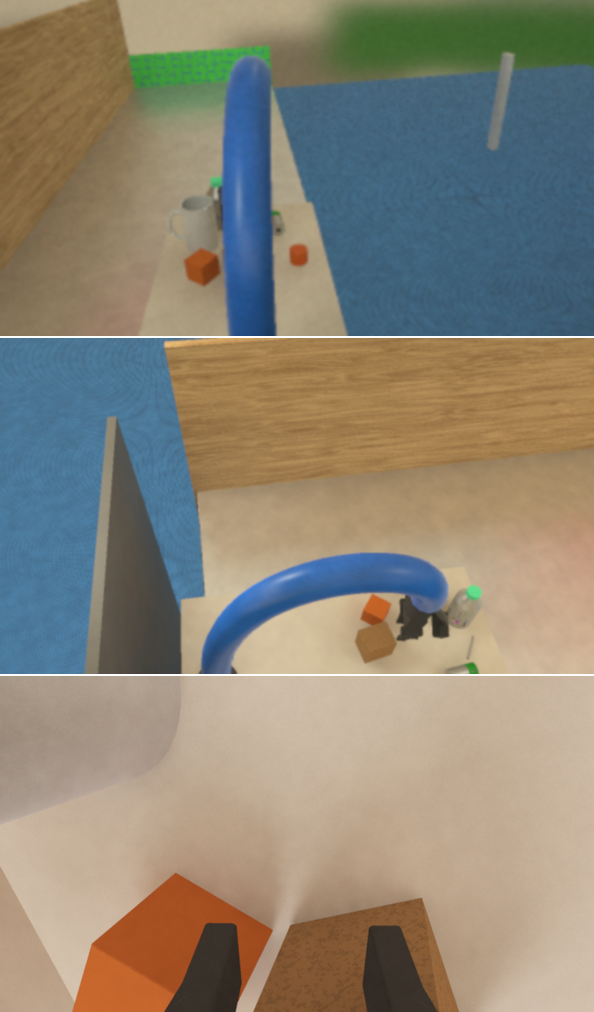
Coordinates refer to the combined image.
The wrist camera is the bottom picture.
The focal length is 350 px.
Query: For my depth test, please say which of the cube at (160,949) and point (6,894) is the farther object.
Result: Point (6,894)
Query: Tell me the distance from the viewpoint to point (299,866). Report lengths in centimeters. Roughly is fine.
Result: About 14 centimeters
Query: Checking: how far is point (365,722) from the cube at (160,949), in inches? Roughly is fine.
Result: About 4 inches
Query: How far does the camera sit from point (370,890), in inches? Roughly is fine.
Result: About 5 inches
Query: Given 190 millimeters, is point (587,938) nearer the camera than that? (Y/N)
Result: Y
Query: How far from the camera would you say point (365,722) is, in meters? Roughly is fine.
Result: About 0.11 meters
